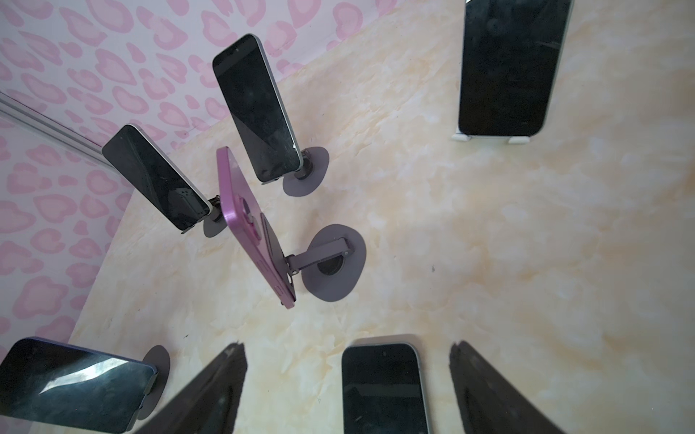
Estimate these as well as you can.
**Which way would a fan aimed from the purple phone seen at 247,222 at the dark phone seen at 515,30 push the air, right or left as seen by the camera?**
right

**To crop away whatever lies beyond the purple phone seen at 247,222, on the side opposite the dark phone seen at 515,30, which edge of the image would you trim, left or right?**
left

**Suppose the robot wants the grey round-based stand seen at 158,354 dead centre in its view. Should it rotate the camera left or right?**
left

